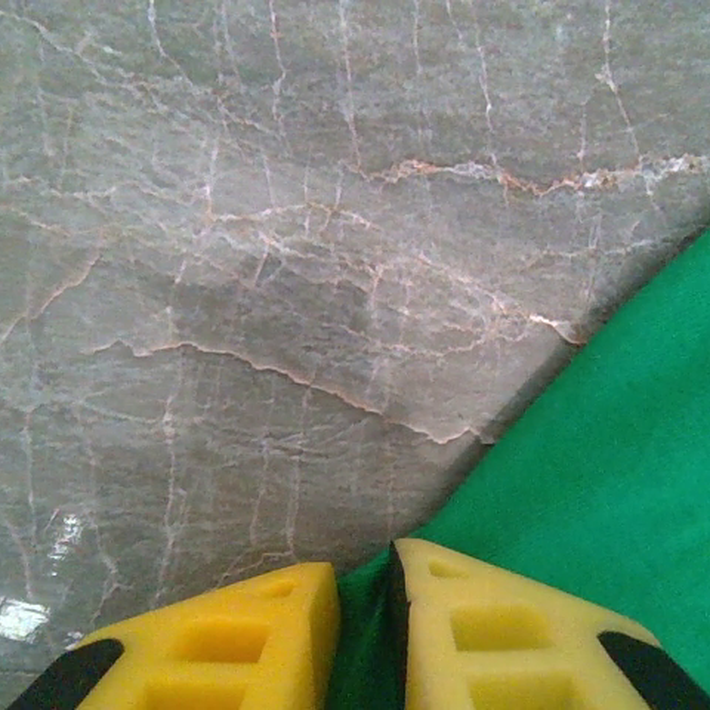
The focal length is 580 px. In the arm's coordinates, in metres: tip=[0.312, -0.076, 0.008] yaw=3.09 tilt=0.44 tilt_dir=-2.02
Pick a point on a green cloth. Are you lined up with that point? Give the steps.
Green cloth: pixel (658, 488)
Going straight down, the gripper lands at: (358, 571)
Error right in the image ≈ 0.047 m
Error up in the image ≈ 0.012 m
Image right, in the arm's axes = (cos(yaw), sin(yaw)) = (cos(3.09), sin(3.09)) = (-0.999, 0.052)
Image up, in the arm's axes = (-sin(yaw), cos(yaw)) = (-0.052, -0.999)
Move = error right × image right + error up × image up = 0.047 × (-0.999, 0.052) + 0.012 × (-0.052, -0.999) = (-0.048, -0.010) m
New position = tip + move = (0.312, -0.076) + (-0.048, -0.010) = (0.264, -0.086) m
Length of the move = √((-0.048)² + (-0.010)²) = 0.049 m
Lined up (within 0.02 m)? 0.049 ≥ 0.02, so no
